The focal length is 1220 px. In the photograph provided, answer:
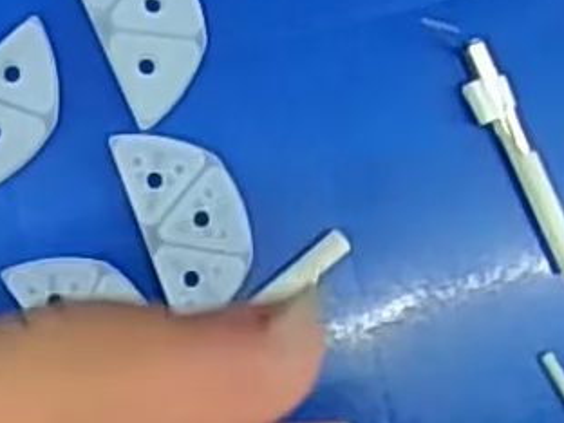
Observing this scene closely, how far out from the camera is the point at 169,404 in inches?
4.45

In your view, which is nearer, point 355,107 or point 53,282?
point 53,282

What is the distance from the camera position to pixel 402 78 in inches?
9.97

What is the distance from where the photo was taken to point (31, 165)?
22.9cm

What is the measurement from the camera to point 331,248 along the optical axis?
24.0cm

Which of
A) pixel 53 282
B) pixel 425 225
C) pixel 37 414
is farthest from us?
pixel 425 225

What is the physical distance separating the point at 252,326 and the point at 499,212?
14.3 centimetres

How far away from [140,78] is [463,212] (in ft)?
0.23

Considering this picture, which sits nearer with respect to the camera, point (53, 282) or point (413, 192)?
point (53, 282)

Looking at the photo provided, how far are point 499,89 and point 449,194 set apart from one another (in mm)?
23

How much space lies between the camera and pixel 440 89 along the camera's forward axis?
9.97 inches

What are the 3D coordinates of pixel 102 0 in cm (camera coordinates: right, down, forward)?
(-3.4, -4.0, 23.1)

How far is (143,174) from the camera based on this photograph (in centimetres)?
23.1

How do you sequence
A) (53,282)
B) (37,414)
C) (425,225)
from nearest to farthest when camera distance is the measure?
(37,414)
(53,282)
(425,225)

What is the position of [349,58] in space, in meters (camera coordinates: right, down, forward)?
(0.013, -0.030, 0.252)

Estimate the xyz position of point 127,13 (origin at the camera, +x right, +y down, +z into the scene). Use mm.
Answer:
(-29, -37, 232)

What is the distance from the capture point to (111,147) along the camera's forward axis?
0.23 meters

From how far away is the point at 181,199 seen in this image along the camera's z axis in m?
0.23

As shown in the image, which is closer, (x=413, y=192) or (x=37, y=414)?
(x=37, y=414)

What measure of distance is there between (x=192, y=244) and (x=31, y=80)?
0.04m

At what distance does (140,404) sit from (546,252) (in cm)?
15.1

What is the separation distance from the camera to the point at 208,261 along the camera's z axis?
9.15 inches

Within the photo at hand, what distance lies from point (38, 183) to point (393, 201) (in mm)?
71
